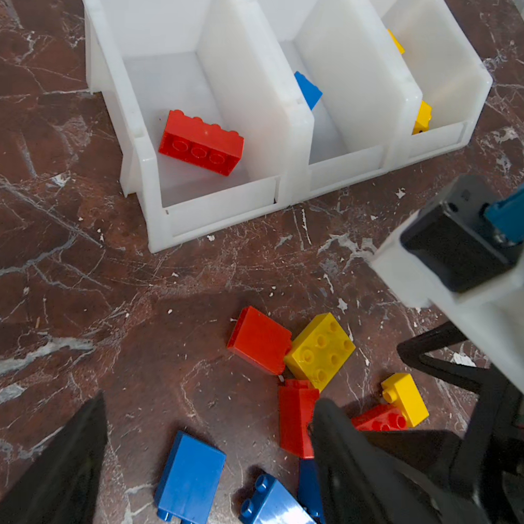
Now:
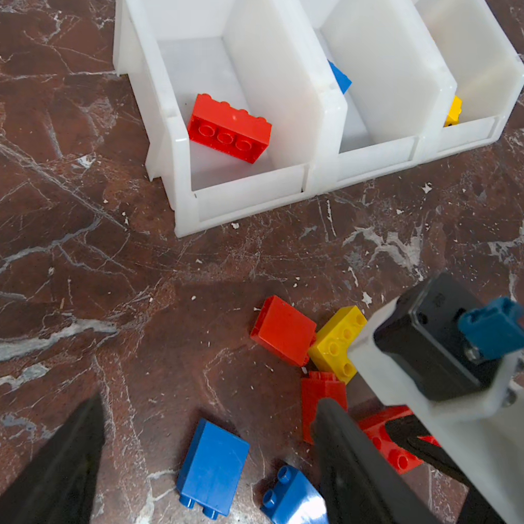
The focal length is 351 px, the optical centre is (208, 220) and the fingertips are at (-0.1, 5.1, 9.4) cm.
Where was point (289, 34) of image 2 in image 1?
[256, 51]
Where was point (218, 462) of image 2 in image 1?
[195, 473]
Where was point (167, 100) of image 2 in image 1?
[134, 120]
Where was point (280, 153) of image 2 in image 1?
[253, 165]
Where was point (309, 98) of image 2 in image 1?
[277, 112]
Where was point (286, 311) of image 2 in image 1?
[262, 321]
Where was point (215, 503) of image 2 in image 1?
[193, 515]
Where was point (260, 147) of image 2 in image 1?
[233, 161]
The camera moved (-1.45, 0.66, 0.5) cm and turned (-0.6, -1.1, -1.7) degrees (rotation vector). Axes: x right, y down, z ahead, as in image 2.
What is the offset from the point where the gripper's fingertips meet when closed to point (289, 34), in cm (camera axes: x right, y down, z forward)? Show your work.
Match in image 1: (256, 51)
Lens distortion: small
With the camera's turn undone = (256, 51) rotated by (0.6, 1.1, 1.7) degrees = (268, 48)
Parallax in x = 268 - 289 = -21 px
Pixels from centre = 268 - 208 = 60 px
Depth = (focal length × move right - pixels from centre × move ahead) / parallax = (351 × (-1.45) - 60 × 0.5) / (-21) = (-508.95 - 30) / (-21) = -538.95 / (-21) = 25.7 cm
Right of the camera ≈ 5.9 cm
Down from the camera ≈ -12.7 cm
Offset = (right, down, depth) - fingertips = (5.9, -12.7, 25.7) - (-0.1, 5.1, 9.4) = (6.0, -17.8, 16.3) cm
If I closed now, would that point be between the fingertips? no
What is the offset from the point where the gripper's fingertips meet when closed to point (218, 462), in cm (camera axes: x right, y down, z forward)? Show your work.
Match in image 1: (195, 473)
Lens distortion: small
With the camera's turn undone = (195, 473) rotated by (0.6, 1.1, 1.7) degrees = (194, 467)
Parallax in x = 194 - 218 = -24 px
Pixels from centre = 194 - 208 = -14 px
Depth = (focal length × move right - pixels from centre × move ahead) / parallax = (351 × (-1.45) - (-14) × 0.5) / (-24) = (-508.95 - (-7)) / (-24) = -501.95 / (-24) = 20.9 cm
Right of the camera ≈ 0.6 cm
Down from the camera ≈ 13.5 cm
Offset = (right, down, depth) - fingertips = (0.6, 13.5, 20.9) - (-0.1, 5.1, 9.4) = (0.7, 8.4, 11.5) cm
If I closed now, would that point be between the fingertips? no
